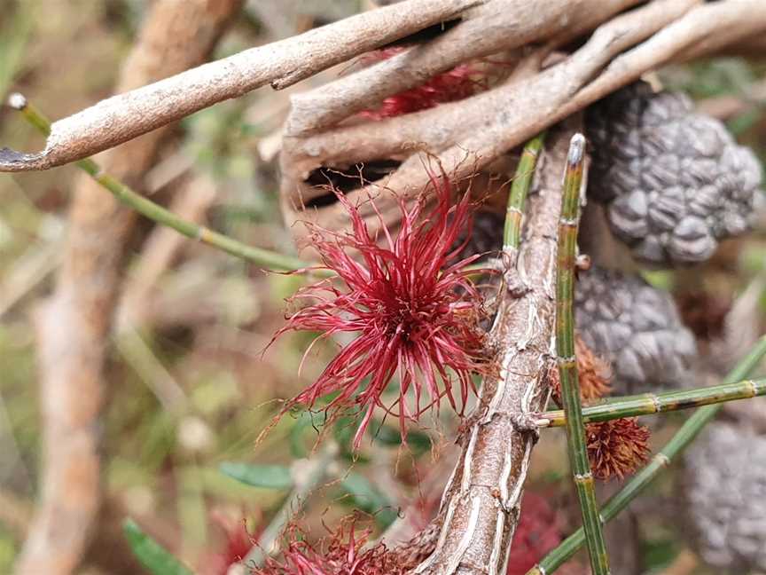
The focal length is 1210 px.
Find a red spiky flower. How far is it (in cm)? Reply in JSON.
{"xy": [394, 310], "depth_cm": 9.2}
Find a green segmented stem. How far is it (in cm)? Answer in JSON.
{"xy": [158, 208], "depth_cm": 10.8}
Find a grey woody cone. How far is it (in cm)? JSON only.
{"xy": [668, 175], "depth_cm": 10.1}
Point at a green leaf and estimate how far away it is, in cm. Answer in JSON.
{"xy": [259, 475], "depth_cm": 11.9}
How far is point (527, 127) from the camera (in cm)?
9.7
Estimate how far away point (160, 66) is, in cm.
12.5
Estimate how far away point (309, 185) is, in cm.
9.9
